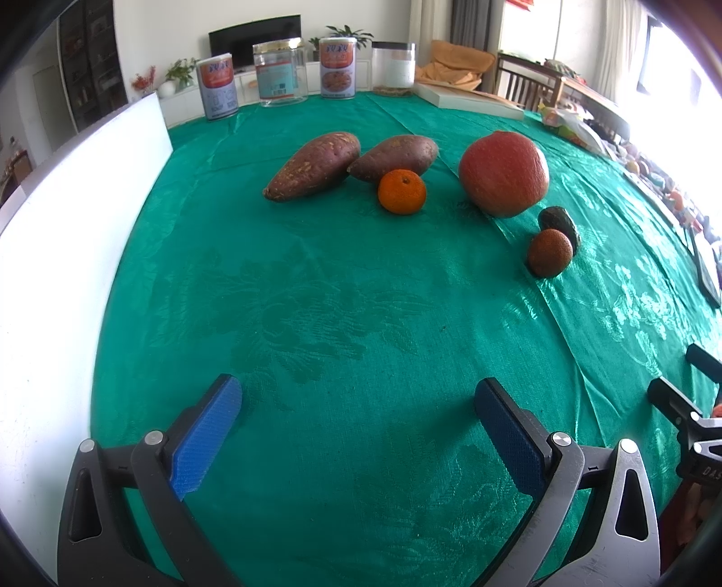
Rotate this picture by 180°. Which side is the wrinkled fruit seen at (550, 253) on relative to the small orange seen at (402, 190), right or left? Left.
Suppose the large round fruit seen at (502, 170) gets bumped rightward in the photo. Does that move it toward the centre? No.
